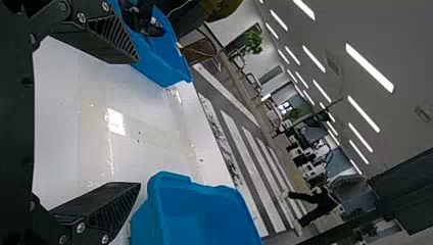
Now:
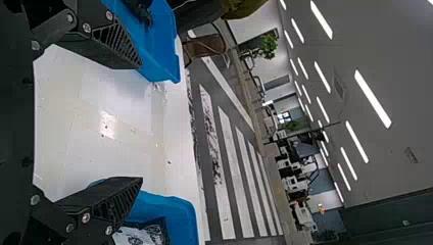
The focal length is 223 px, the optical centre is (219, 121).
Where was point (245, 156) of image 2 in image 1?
[258, 153]
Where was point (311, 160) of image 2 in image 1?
[322, 143]
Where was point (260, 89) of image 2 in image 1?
[256, 85]
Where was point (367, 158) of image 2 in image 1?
[378, 128]
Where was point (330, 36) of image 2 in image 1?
[312, 17]
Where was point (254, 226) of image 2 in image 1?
[284, 219]
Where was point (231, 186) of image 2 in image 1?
[252, 184]
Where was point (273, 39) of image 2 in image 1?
[257, 33]
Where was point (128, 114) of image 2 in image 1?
[153, 119]
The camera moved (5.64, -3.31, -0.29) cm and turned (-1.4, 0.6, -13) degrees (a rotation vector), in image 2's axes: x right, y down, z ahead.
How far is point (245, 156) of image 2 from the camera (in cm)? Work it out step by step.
Match in image 1: (258, 153)
Lens distortion: small
Without the rotation = (258, 153) rotated by (1.4, -0.6, 13) degrees = (248, 155)
Disparity in x = 248 - 245 = 3 px, too small to triangulate
Depth ≈ 482.4 cm
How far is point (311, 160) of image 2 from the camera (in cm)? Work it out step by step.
Match in image 1: (322, 143)
Lens distortion: small
Without the rotation = (322, 143) rotated by (1.4, -0.6, 13) degrees = (312, 160)
Disparity in x = 312 - 311 = 1 px, too small to triangulate
Depth ≈ 1016.0 cm
